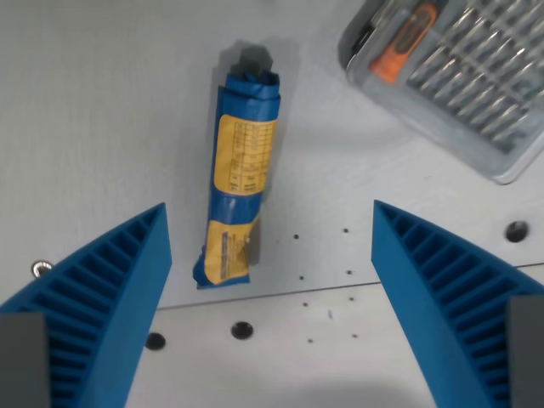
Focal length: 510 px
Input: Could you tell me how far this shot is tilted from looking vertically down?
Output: 25°
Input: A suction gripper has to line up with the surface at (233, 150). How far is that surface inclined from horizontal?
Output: 15°
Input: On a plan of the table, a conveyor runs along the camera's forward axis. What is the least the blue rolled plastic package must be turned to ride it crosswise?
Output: 81°
